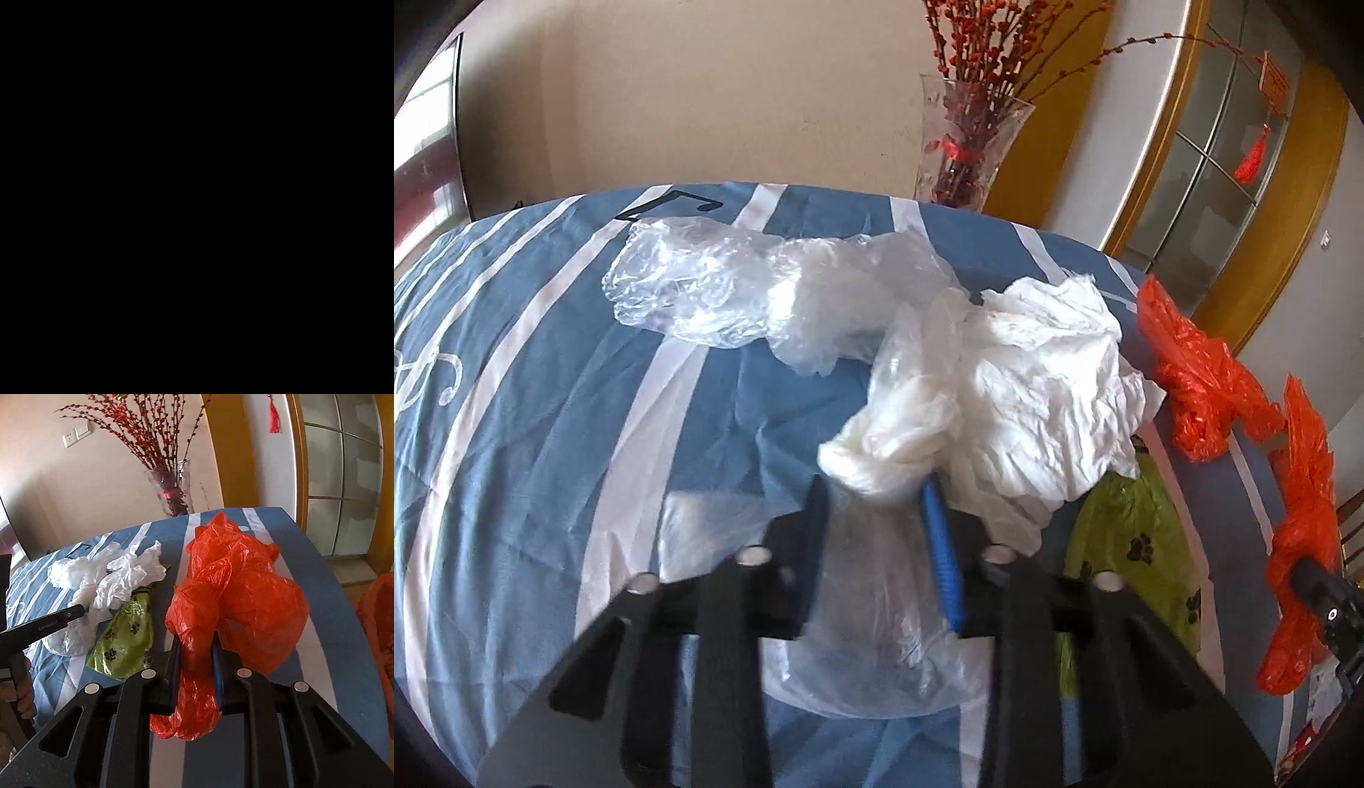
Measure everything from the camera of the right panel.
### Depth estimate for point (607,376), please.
15cm.

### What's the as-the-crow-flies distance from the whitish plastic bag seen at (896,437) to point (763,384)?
7cm.

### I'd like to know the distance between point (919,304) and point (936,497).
9cm.

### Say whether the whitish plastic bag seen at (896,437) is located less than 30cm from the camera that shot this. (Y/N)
Y.

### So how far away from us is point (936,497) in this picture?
10cm.

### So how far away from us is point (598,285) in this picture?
19cm.

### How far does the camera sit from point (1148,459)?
14cm.

